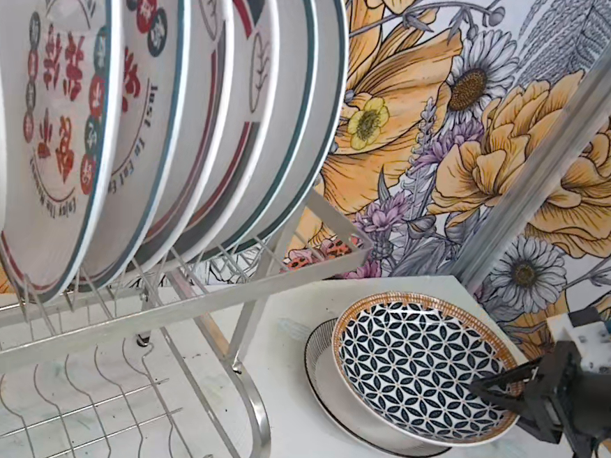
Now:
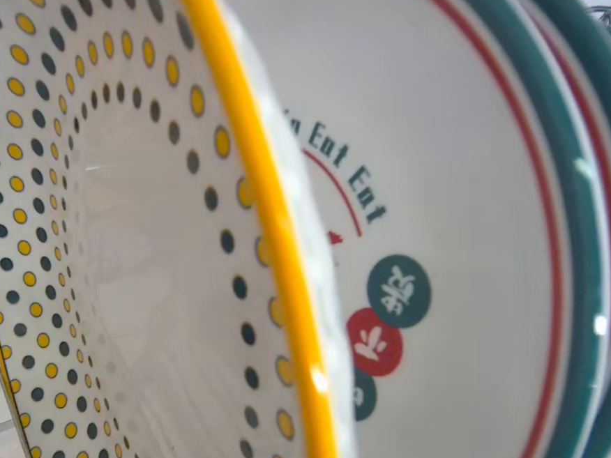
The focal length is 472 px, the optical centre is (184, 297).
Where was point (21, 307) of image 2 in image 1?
out of view
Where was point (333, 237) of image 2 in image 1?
[81, 38]
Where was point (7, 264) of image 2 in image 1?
out of view
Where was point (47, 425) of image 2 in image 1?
out of view
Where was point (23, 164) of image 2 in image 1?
out of view
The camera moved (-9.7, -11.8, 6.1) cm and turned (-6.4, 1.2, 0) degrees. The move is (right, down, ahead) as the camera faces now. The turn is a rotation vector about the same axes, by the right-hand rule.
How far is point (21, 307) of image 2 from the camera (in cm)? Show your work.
Same point in image 1: out of view, so can't triangulate
Depth ~ 18.8 cm
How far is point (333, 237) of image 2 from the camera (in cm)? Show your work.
Same point in image 1: (81, 38)
Lens distortion: small, but non-square pixels can throw off triangulation
Depth ~ 14.2 cm
